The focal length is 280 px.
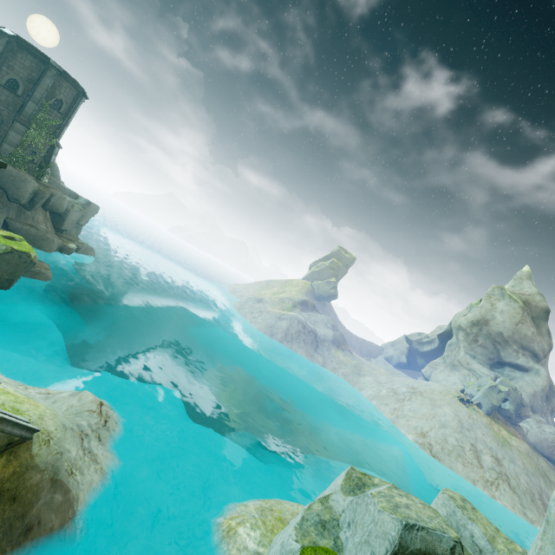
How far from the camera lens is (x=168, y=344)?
3650cm

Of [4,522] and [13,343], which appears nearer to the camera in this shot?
[4,522]

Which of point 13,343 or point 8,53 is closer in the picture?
point 13,343

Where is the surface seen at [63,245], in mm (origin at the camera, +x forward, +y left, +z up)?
(27016, 20810, 3081)

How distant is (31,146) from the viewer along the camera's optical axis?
25.0m

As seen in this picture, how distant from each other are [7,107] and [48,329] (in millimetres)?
20689

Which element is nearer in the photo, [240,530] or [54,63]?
[240,530]

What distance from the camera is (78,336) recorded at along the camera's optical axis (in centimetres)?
2362

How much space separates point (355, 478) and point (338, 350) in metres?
43.0

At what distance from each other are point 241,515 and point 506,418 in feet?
140

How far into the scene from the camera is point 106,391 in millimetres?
12617

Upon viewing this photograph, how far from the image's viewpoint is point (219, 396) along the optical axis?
1245 inches

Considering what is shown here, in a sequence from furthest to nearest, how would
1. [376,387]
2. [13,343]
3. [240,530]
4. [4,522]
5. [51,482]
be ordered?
[376,387]
[13,343]
[240,530]
[51,482]
[4,522]

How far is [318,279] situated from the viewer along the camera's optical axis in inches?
2953

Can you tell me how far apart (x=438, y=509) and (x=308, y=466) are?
12.5 metres

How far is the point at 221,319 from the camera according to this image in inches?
1857

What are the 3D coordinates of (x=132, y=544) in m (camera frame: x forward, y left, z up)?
(7.69, 4.03, -7.39)

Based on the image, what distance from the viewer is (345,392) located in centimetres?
4041

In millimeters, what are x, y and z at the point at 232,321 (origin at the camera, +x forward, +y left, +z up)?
(46062, 7413, -7269)

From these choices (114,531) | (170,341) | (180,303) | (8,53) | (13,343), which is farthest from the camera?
(180,303)

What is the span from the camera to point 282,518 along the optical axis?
10047 mm

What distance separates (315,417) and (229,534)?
80.1 ft

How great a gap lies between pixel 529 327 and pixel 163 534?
190ft
